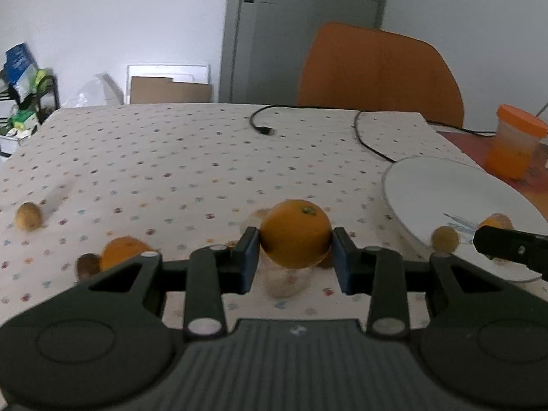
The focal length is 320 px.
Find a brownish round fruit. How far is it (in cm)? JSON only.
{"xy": [294, 229], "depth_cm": 14.6}
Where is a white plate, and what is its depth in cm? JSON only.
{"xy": [421, 187], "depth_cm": 33.8}
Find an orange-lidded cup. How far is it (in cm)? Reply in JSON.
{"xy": [522, 130], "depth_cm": 41.6}
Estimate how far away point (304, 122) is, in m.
0.500
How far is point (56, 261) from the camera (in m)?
0.186
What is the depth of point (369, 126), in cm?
52.3
